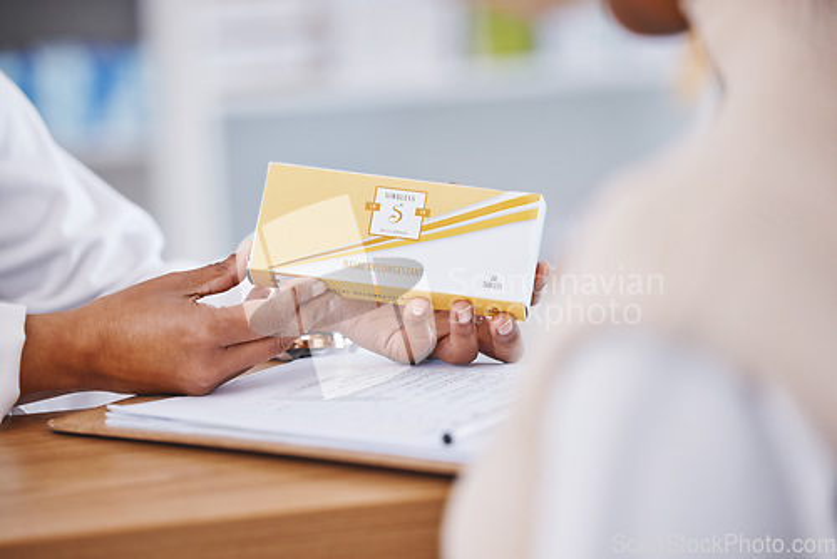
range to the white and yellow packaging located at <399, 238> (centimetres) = 76
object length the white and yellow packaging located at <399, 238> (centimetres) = 17
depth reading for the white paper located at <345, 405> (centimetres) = 69
